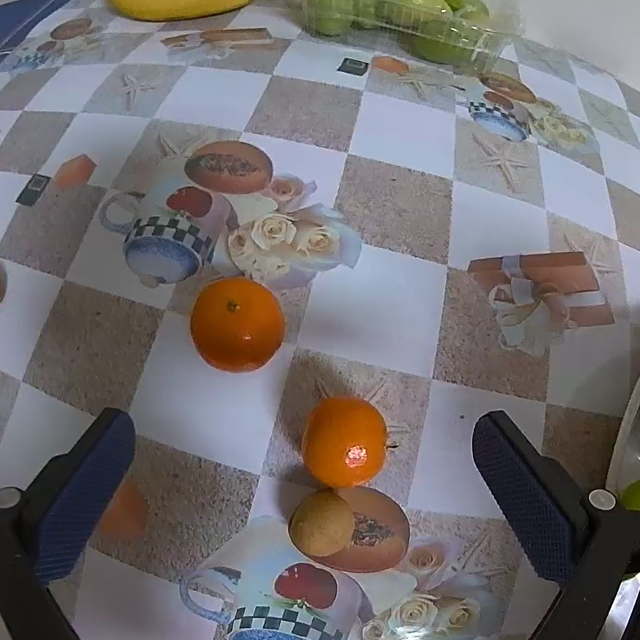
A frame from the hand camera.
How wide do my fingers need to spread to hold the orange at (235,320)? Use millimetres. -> 38 millimetres.
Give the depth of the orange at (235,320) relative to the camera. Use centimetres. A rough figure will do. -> 16 centimetres.
